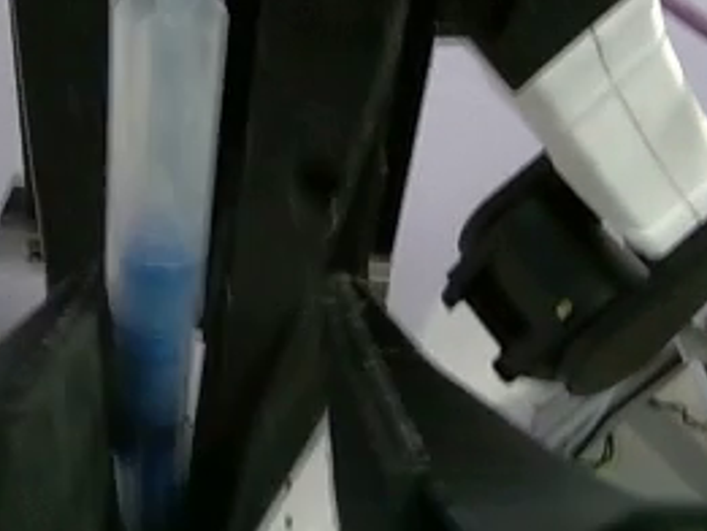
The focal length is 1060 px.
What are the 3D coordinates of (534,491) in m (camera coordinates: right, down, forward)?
(0.013, 0.016, 0.079)

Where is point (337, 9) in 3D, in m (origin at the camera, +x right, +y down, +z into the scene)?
(-0.002, -0.036, 0.147)

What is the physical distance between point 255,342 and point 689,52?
29.81 inches

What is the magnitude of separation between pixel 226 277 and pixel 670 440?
865 millimetres

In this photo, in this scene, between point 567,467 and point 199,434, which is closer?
point 567,467

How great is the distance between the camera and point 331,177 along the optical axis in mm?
159

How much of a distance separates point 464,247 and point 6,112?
16.66 inches

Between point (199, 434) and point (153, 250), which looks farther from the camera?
point (199, 434)

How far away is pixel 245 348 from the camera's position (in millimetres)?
165

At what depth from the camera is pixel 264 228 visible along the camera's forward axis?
0.524 feet

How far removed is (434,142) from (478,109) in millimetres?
42

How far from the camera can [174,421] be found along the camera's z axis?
0.15 meters

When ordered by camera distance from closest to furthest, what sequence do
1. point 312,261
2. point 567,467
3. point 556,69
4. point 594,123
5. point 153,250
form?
point 567,467, point 153,250, point 312,261, point 556,69, point 594,123

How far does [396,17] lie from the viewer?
15.0cm

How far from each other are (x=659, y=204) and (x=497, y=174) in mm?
425

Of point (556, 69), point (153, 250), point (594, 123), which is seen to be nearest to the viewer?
point (153, 250)

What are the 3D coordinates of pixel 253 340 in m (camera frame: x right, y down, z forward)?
(-0.016, 0.011, 0.165)

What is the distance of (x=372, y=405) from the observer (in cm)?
9.9

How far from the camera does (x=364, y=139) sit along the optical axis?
0.517 ft

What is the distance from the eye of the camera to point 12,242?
0.701ft

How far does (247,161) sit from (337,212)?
1.6 cm

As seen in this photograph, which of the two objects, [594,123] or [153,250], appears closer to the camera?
[153,250]

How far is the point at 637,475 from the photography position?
3.227ft
